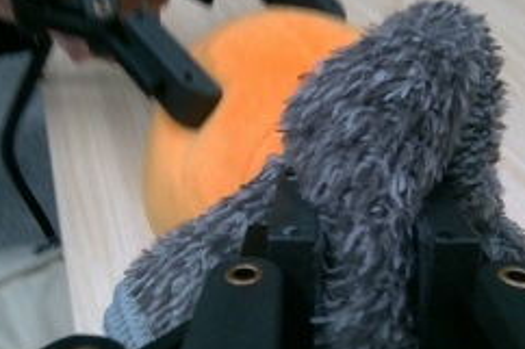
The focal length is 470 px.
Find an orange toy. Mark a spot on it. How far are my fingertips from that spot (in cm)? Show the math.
Where the fingertips would meet: at (342, 192), depth: about 11.2 cm
Orange toy: at (259, 55), depth: about 15.2 cm
Ahead = object depth - fingertip depth = 15.2 - 11.2 = 4.0 cm
Right of the fingertips: about -2.4 cm
Down from the fingertips: about -4.2 cm
Straight-line distance = sqrt(ahead^2 + right^2 + down^2) = sqrt(4.0^2 + (-2.4)^2 + (-4.2)^2) = 6.3 cm
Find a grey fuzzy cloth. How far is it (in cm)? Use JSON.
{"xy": [393, 113], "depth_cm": 7.8}
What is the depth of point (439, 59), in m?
0.08
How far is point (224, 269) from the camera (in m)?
0.07
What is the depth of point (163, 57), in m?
0.14
